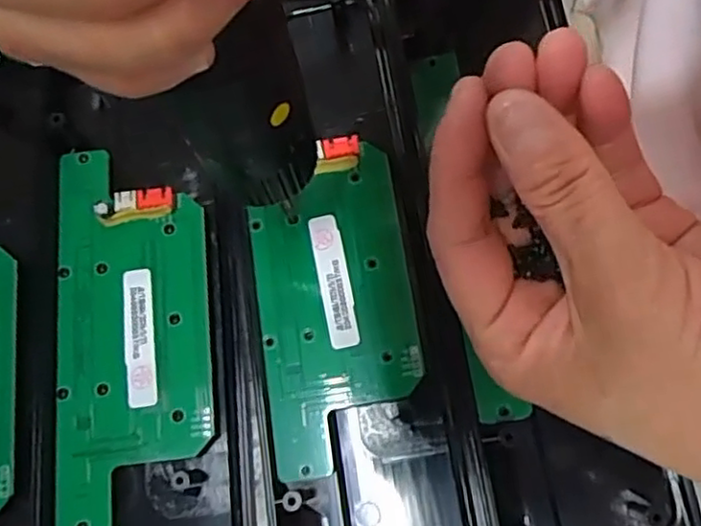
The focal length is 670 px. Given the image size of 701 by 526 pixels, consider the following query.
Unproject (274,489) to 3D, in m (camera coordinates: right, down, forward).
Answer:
(-0.025, 0.074, 0.221)

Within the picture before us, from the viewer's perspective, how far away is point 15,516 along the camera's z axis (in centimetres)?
22.7

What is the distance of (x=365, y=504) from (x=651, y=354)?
12.3cm

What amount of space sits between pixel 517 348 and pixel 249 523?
0.390ft

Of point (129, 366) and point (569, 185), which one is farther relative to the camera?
point (129, 366)

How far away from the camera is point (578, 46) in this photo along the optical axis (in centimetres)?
15.5

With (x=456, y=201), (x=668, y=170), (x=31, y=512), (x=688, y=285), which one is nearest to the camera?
(x=688, y=285)

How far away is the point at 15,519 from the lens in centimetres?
22.7

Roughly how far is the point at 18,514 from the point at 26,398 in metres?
0.039

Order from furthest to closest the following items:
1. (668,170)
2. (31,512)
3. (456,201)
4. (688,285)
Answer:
1. (31,512)
2. (668,170)
3. (456,201)
4. (688,285)

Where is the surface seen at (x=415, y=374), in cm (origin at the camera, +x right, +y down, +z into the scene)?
(2.2, 3.8, 23.0)

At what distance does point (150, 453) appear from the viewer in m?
0.230

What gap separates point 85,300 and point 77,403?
0.121 feet

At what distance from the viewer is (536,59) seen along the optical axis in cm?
15.7

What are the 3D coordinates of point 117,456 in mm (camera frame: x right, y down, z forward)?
(-79, 66, 230)

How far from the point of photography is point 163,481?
23.3 cm

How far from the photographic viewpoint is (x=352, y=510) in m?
0.232

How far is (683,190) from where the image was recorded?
19.8 centimetres

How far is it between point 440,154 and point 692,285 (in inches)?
2.47

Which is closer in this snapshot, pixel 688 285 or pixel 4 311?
pixel 688 285

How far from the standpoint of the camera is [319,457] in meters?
0.226

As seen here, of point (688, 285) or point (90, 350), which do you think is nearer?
point (688, 285)

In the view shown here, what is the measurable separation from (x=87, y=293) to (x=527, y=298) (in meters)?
0.159
